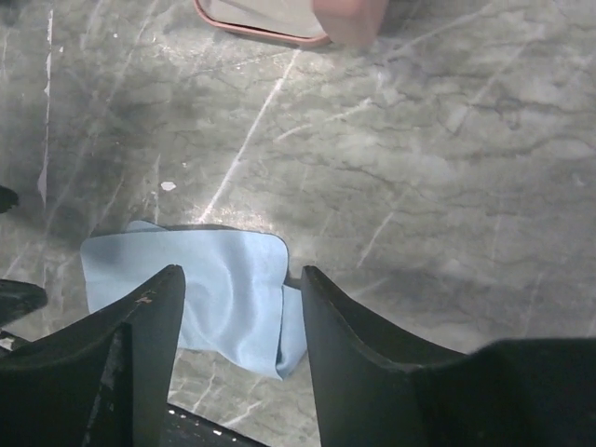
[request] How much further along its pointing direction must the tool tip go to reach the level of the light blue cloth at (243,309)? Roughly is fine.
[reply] 19 mm
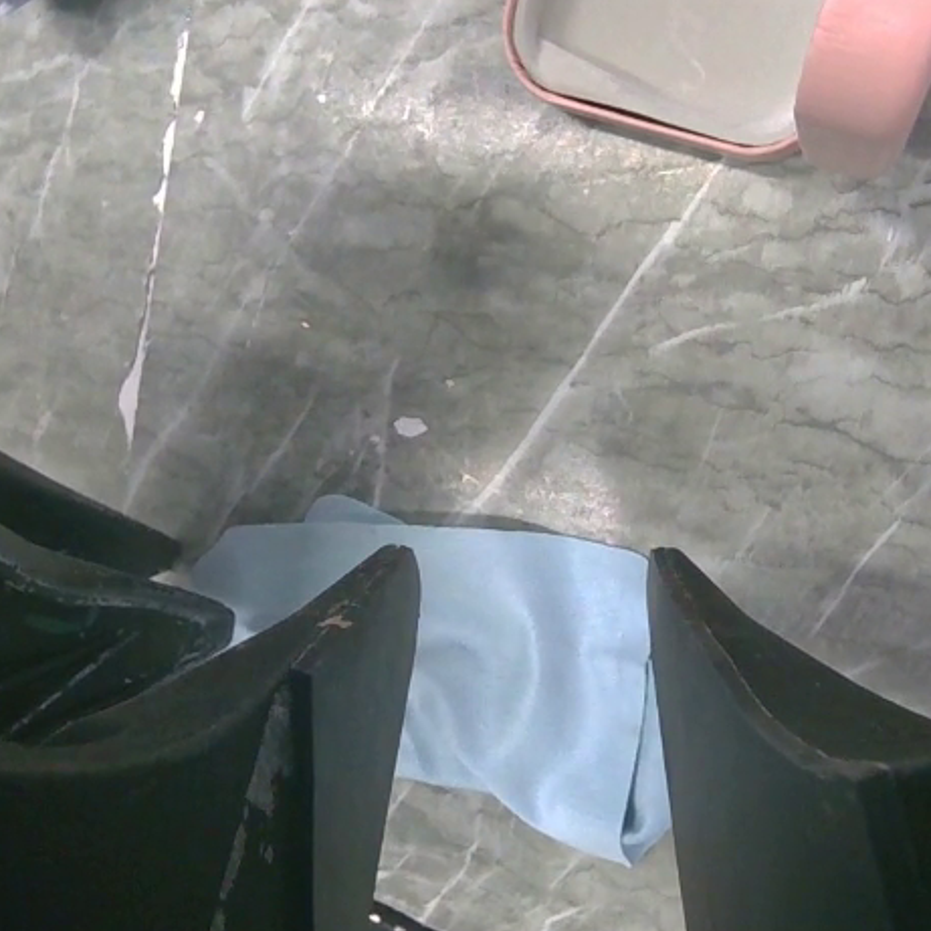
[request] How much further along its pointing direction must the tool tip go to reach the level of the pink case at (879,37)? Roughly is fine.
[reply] 17 mm
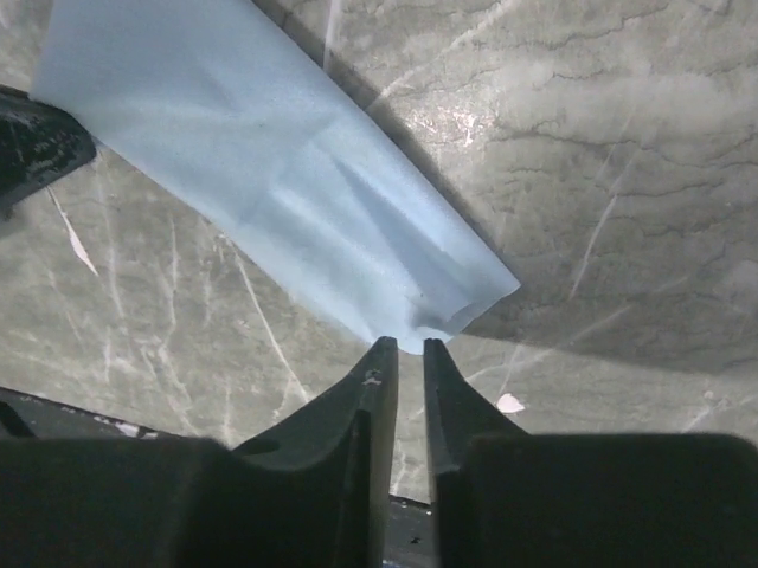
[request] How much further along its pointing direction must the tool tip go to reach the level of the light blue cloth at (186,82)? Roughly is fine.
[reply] 33 mm
